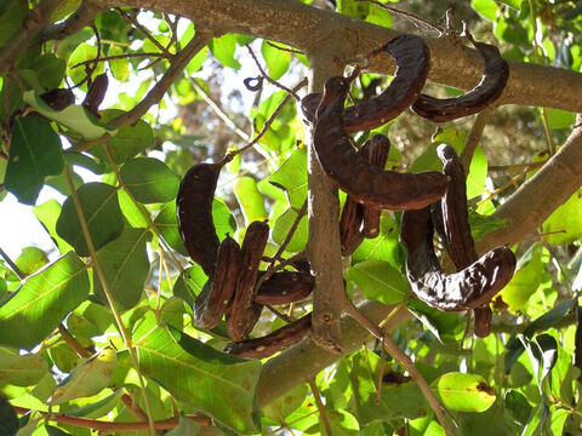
### From this vantage point, how far off is the glossy leaf near (70, 118)?
A. 0.536 m
B. 0.819 m
B. 0.819 m

### From the camera, how far is the carob pod near (460, 227)?
A. 1.383 m
B. 0.869 m
B. 0.869 m

### Does the dried pod near (359, 167) sit beyond the 0.36 m mark from the camera?
A. Yes
B. No
A. Yes

### Let me know the depth of the green leaf near (32, 158).
A. 1.605 m
B. 0.854 m
B. 0.854 m

### camera to the spot at pixel (354, 211) distance pls
A. 1.417 m
B. 0.853 m
B. 0.853 m

### Checking: how far is the spot at pixel (22, 373) from my camera right now?
A. 1.906 m
B. 0.884 m
B. 0.884 m

### Camera distance of the spot at pixel (491, 269)?
A. 0.796 m
B. 1.617 m
C. 3.288 m
D. 6.683 m
A. 0.796 m

### Determine the distance from the carob pod near (460, 227) to the dried pod near (359, 167).
A. 0.188 m
B. 0.078 m
C. 0.121 m
C. 0.121 m

